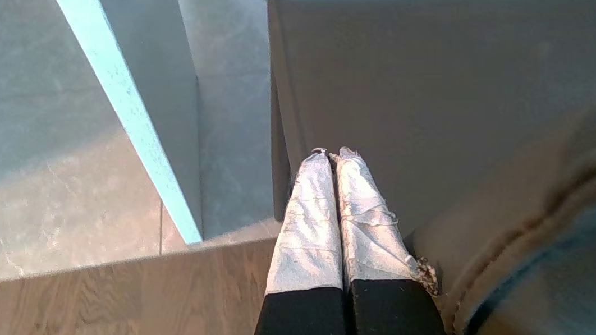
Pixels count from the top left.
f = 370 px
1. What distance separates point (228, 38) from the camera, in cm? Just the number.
138
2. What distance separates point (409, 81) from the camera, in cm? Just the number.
36
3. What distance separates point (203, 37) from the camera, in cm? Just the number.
138
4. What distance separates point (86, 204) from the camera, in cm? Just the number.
95
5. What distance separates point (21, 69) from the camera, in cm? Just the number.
125
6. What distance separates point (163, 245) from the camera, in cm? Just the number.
89
